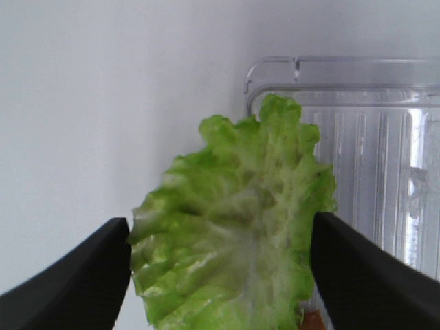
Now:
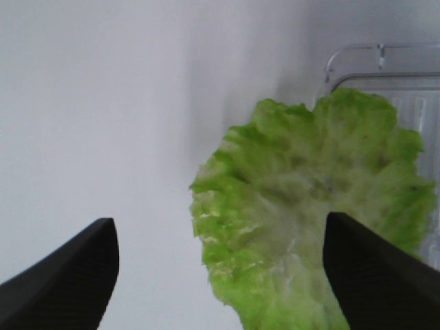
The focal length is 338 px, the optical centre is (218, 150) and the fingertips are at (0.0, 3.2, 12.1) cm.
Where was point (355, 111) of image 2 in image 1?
[276, 115]
